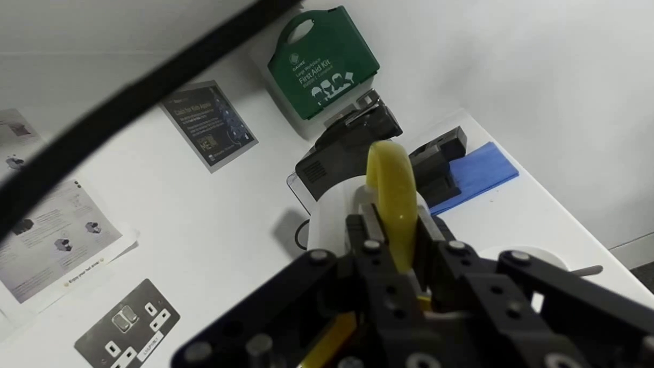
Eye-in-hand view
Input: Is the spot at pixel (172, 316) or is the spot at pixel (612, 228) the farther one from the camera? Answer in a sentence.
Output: That would be the spot at pixel (612, 228).
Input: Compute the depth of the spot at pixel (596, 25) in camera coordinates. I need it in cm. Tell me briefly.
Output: Close to 117.8 centimetres.
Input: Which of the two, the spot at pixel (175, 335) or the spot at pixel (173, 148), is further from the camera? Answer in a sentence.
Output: The spot at pixel (173, 148) is the farther one.
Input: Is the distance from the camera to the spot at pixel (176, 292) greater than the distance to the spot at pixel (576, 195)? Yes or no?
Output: No
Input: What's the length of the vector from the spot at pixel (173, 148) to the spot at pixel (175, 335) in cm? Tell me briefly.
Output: About 39.5 centimetres apart.
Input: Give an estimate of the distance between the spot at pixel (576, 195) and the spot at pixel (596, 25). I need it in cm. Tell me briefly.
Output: 59.5 centimetres or so.
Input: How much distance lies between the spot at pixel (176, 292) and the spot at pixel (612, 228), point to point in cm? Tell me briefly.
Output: About 157.5 centimetres, straight-line.
